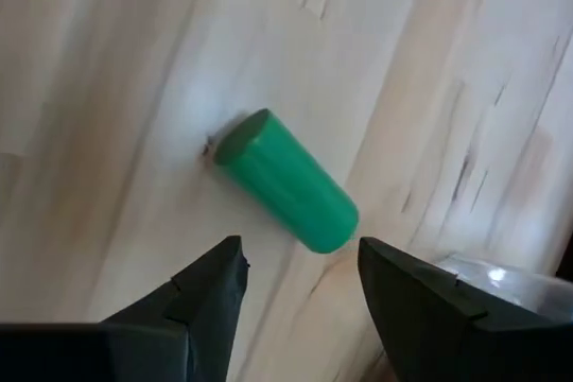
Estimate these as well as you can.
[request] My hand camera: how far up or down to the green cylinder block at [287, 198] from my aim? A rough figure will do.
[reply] up by 7 mm
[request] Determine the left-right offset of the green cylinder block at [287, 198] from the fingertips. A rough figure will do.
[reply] left by 6 mm
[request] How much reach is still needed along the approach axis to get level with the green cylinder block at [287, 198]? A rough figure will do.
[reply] 29 mm
